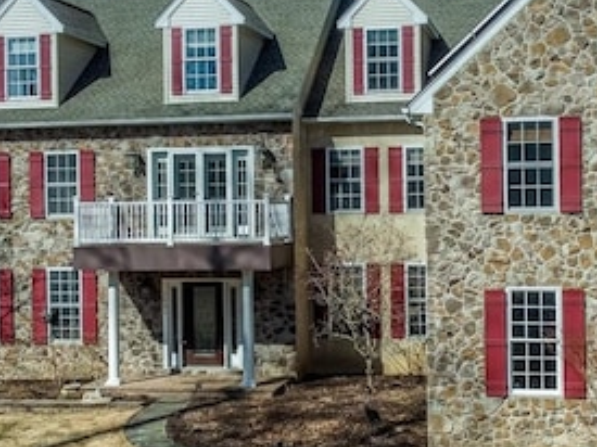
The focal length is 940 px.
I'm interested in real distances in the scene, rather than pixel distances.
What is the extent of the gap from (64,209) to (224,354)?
5.19 meters

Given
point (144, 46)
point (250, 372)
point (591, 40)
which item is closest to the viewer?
point (591, 40)

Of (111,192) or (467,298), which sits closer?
(467,298)

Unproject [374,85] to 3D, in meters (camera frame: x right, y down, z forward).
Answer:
(1.79, -3.23, 21.96)

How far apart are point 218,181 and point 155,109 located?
2.27 m

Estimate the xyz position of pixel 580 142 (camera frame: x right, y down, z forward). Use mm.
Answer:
(4308, -1246, 14040)

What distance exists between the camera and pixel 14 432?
17365 mm

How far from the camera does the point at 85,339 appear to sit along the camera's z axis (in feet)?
74.3

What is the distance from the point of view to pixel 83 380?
72.9 feet

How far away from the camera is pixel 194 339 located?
22.4m

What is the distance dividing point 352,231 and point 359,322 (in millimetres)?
2181

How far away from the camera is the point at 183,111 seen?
2197 centimetres

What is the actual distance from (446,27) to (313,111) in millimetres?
4578

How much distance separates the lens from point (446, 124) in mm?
14606

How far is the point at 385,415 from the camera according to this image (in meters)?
17.1

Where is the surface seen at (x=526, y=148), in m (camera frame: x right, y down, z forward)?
(3.53, -1.16, 14.31)

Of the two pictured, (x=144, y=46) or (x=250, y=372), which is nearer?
(x=250, y=372)

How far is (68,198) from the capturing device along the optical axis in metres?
22.8

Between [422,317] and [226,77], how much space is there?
725 cm

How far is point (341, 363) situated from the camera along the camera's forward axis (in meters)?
22.1

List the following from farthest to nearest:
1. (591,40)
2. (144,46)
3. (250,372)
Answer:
(144,46) > (250,372) > (591,40)

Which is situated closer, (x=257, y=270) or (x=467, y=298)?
(x=467, y=298)

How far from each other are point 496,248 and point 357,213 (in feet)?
25.3
